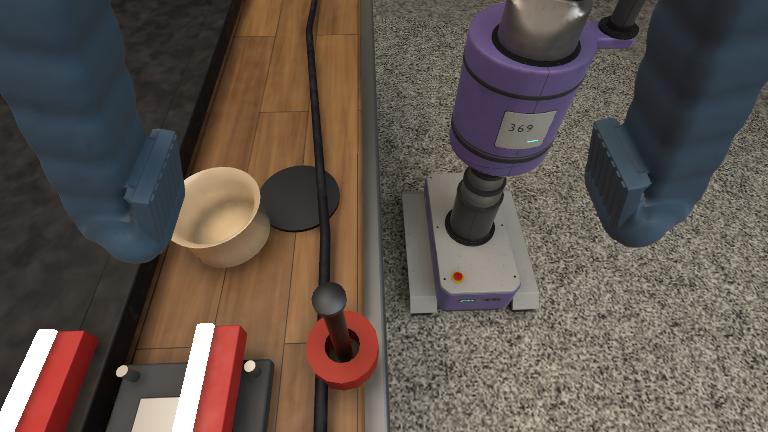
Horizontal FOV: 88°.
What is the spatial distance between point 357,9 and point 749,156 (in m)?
2.235

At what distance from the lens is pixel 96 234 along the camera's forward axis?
15.7 centimetres

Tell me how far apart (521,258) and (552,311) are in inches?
9.98

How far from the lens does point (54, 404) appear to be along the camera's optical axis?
508 millimetres

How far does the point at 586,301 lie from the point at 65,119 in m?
1.833

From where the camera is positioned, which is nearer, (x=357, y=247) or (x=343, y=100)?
(x=357, y=247)

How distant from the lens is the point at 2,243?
2.392 feet

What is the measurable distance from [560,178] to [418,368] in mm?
1210

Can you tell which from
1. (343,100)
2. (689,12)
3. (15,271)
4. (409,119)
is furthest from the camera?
(409,119)

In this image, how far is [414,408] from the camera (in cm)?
141.3

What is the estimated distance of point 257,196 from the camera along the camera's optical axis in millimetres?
696

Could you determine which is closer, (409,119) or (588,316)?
(588,316)

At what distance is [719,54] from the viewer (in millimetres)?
104

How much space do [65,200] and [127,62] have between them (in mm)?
1134

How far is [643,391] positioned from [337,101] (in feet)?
4.868

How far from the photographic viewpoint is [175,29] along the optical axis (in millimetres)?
1134

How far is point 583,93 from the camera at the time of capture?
2.405m

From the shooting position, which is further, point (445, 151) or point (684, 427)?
point (445, 151)

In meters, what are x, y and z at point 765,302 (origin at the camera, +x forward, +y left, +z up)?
(1.643, -1.583, -0.359)

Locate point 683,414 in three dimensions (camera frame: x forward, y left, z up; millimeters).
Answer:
(1403, -1062, -704)

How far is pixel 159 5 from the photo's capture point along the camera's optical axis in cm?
120.9

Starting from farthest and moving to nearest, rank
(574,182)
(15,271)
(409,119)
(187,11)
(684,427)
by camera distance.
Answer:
(409,119), (574,182), (684,427), (187,11), (15,271)

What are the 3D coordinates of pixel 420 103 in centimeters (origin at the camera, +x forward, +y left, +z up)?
(235.1, -21.7, 66.8)
